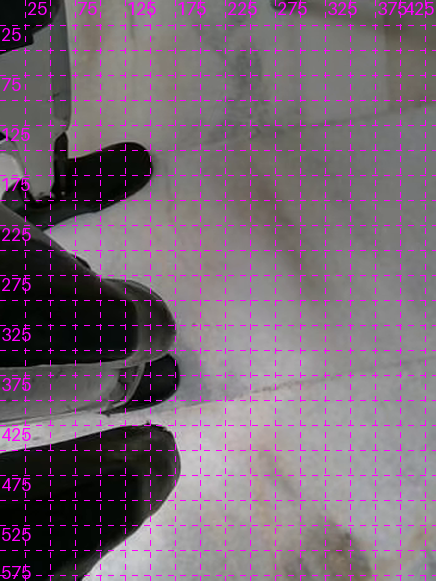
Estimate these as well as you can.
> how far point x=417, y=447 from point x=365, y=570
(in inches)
6.1
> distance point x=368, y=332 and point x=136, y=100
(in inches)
16.9
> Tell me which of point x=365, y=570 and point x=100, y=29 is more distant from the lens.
point x=100, y=29
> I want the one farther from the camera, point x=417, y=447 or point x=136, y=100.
point x=136, y=100
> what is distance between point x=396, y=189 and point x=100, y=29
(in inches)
17.9
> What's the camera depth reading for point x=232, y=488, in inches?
23.1
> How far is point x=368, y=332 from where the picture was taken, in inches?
24.5
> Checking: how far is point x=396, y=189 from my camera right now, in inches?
26.1
